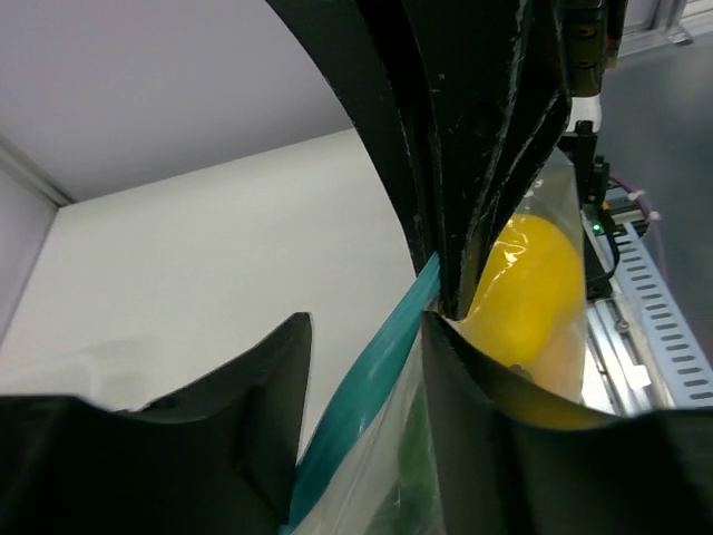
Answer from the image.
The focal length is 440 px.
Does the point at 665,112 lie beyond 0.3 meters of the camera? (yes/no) Yes.
